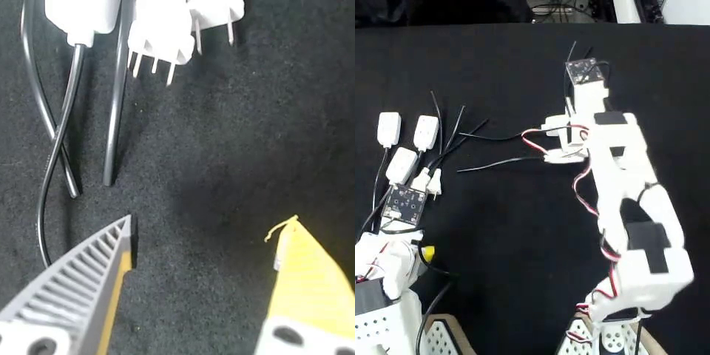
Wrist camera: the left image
**Question:** What's nearer the camera in this picture, pixel (183, 37) or pixel (128, 211)?
[A] pixel (128, 211) [B] pixel (183, 37)
**Answer:** [B] pixel (183, 37)

**Question:** What's nearer the camera in this picture, pixel (16, 244) or pixel (276, 58)?
[A] pixel (16, 244) [B] pixel (276, 58)
**Answer:** [B] pixel (276, 58)

**Question:** What's nearer the camera in this picture, the plugs at (159, 40) or pixel (52, 156)?
[A] the plugs at (159, 40) [B] pixel (52, 156)
**Answer:** [A] the plugs at (159, 40)

**Question:** Tell me the distance from the camera to pixel (211, 155).
[A] 116.5 centimeters [B] 14.5 centimeters [C] 58.2 centimeters [D] 29.1 centimeters
**Answer:** [B] 14.5 centimeters

**Question:** Estimate the distance between the camera and pixel (131, 279).
[A] 8.0 centimeters [B] 15.3 centimeters
**Answer:** [B] 15.3 centimeters

